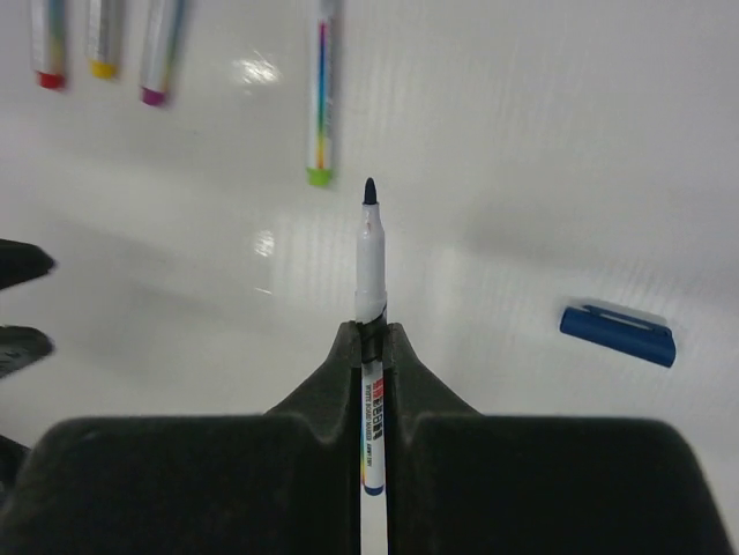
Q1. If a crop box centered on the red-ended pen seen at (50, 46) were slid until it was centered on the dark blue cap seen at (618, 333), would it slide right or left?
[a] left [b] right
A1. [b] right

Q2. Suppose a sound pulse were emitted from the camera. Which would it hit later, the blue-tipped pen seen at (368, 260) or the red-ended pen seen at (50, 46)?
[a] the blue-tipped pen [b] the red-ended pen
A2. [b] the red-ended pen

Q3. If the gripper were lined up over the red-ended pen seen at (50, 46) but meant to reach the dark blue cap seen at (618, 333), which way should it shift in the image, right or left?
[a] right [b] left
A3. [a] right

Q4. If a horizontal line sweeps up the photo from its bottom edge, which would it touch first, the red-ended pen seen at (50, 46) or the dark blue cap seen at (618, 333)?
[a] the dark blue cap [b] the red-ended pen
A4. [a] the dark blue cap

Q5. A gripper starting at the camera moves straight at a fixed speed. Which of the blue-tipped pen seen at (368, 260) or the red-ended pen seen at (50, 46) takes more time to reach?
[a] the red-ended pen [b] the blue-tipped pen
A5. [a] the red-ended pen

